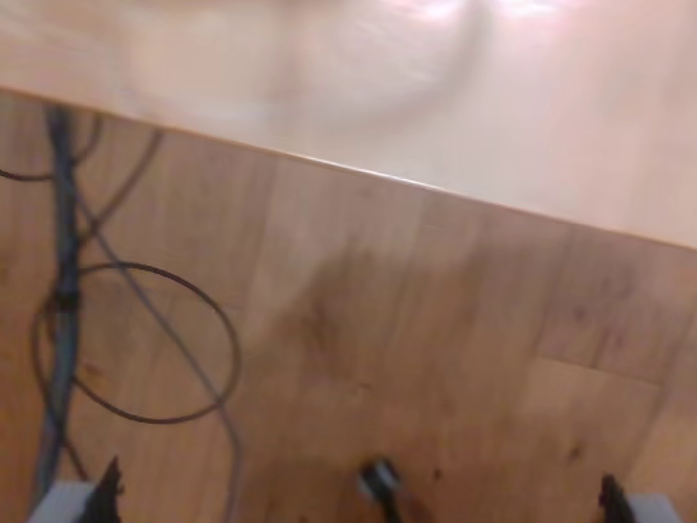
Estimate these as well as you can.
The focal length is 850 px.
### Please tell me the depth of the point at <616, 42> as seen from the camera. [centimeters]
Maybe 27.2 centimeters.

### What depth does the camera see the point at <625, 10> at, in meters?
I'd estimate 0.268 meters.

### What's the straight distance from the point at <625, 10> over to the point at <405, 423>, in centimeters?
roughly 68.1 centimeters

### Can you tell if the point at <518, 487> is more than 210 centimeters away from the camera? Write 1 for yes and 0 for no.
0

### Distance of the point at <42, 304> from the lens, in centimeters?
Close to 85.0 centimeters.

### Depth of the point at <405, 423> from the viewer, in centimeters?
Maybe 90.1 centimeters.

